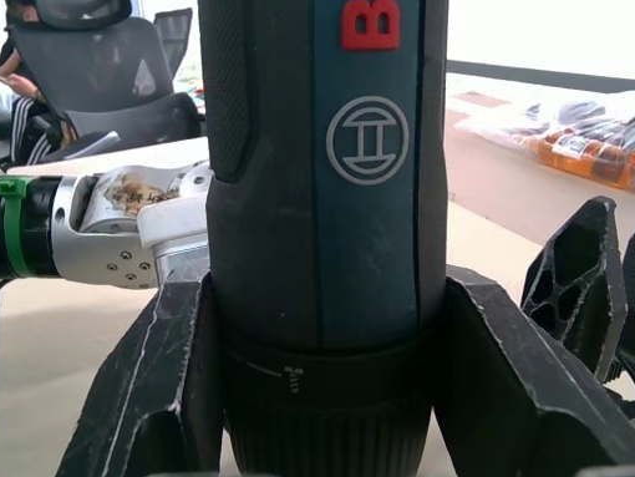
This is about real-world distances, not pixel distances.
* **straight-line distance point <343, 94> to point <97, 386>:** 47 millimetres
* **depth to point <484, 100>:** 858 millimetres
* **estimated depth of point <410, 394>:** 78 millimetres
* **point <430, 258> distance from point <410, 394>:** 22 millimetres
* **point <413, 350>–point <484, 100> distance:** 869 millimetres
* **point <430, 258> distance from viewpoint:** 72 millimetres
